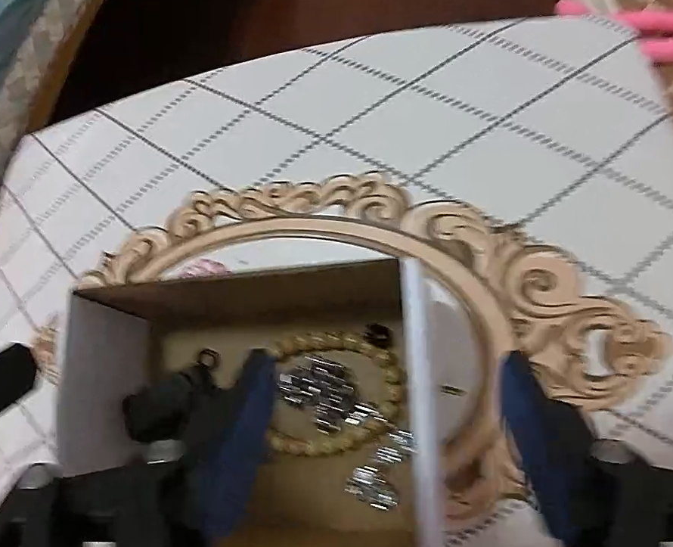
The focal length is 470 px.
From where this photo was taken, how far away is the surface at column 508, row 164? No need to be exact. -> 10 inches.
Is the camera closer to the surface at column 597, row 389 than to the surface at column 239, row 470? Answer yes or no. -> No.
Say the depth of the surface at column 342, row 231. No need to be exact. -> 10 inches.
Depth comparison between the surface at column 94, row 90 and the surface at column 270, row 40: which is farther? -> The surface at column 94, row 90.
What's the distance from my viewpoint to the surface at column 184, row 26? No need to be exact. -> 43 inches.
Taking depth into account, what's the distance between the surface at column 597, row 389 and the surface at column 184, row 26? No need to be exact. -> 50 inches.
